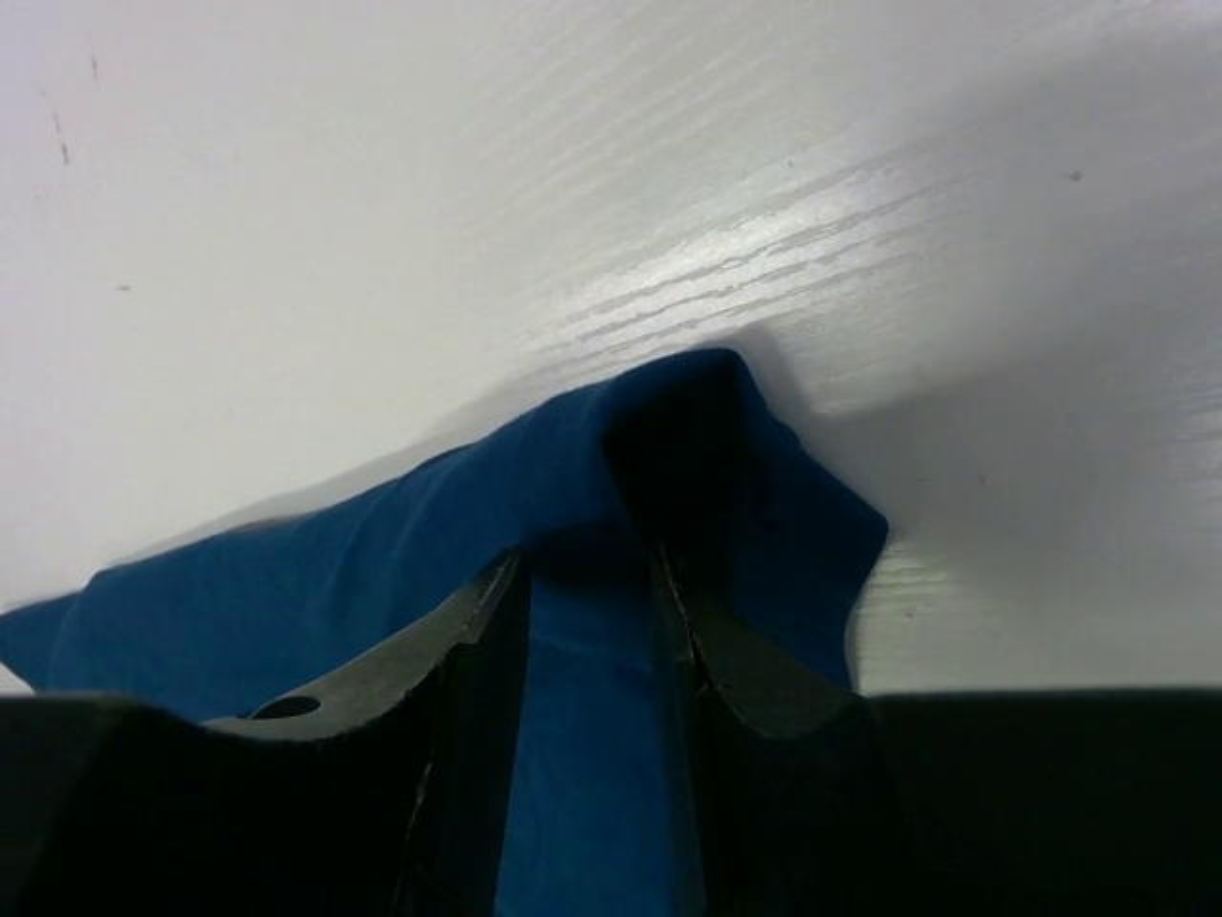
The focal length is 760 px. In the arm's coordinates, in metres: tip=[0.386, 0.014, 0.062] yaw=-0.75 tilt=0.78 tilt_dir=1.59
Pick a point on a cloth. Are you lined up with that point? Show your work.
Cloth: pixel (289, 593)
Going straight down, the gripper lands at: (594, 557)
Offset right in the image ≈ -0.134 m
Offset up in the image ≈ -0.054 m
Image right, in the arm's axes = (cos(yaw), sin(yaw)) = (cos(-0.75), sin(-0.75)) = (0.732, -0.682)
Image up, in the arm's axes = (-sin(yaw), cos(yaw)) = (0.682, 0.732)
Move = offset right * image right + offset up * image up = -0.134 * (0.732, -0.682) + (-0.054) * (0.682, 0.732) = (-0.135, 0.052) m
Target = tip + move = (0.386, 0.014) + (-0.135, 0.052) = (0.251, 0.066) m
Length of the move = sqrt((-0.135)^2 + 0.052^2) = 0.145 m
Lined up (within 0.02 m)? 0.145 >= 0.02, so no
